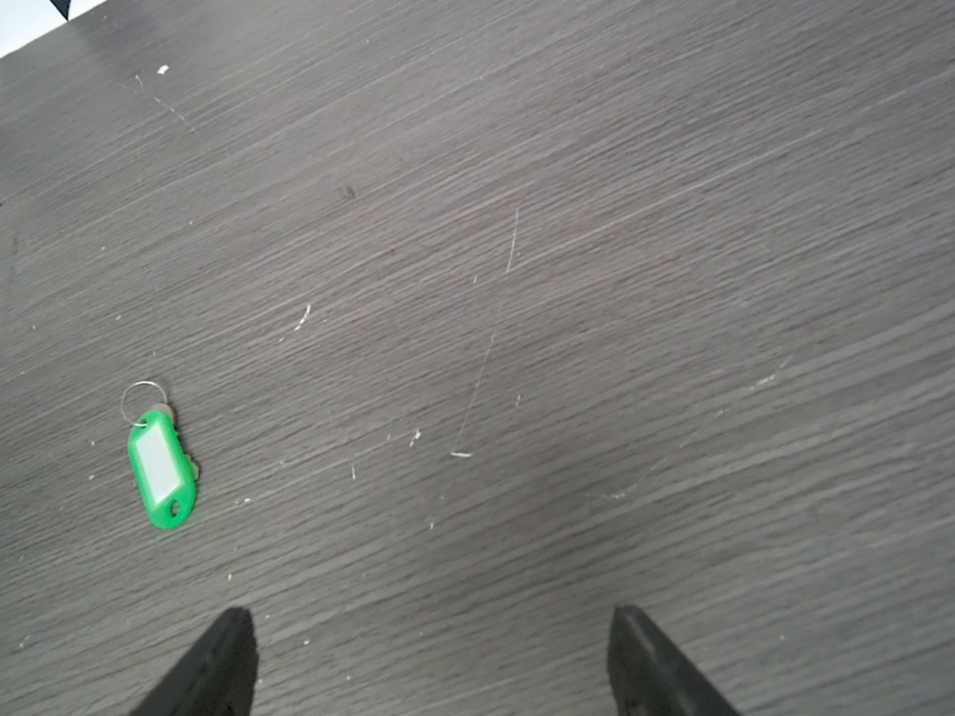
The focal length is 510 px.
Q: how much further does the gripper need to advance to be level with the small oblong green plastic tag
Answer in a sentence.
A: I'd say 102 mm.
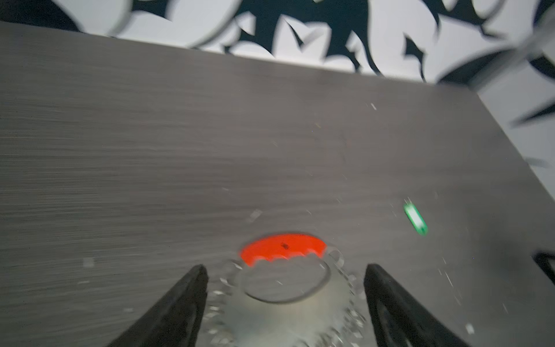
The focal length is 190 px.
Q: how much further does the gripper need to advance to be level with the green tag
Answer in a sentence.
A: I'd say 199 mm.
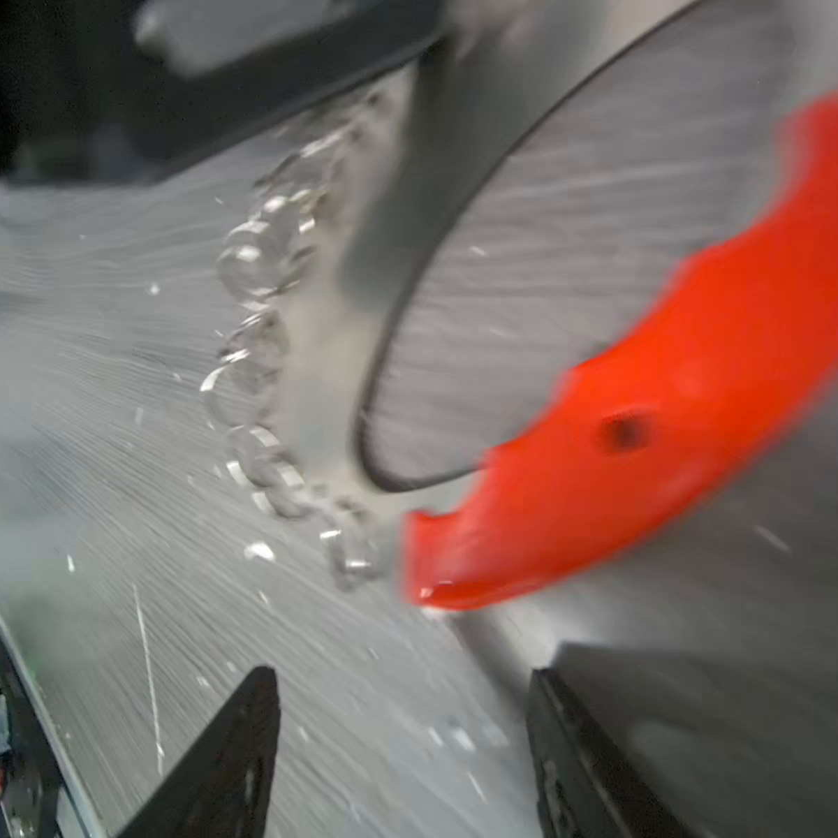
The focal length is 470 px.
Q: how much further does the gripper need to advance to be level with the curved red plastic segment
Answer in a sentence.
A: I'd say 6 mm.
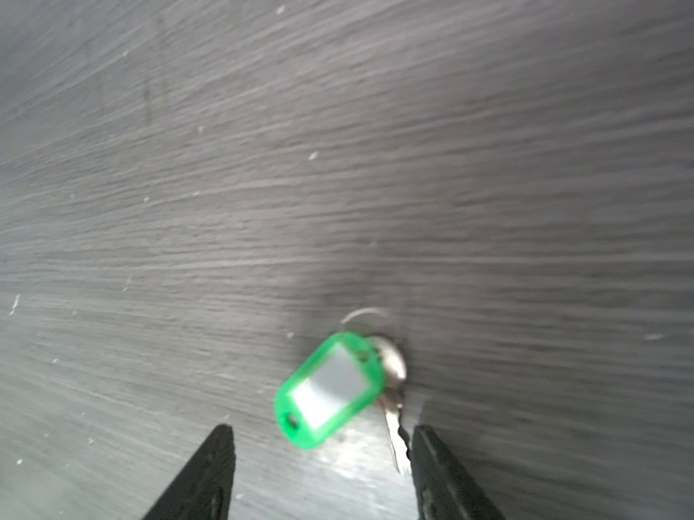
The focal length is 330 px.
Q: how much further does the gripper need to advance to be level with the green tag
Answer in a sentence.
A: I'd say 11 mm.
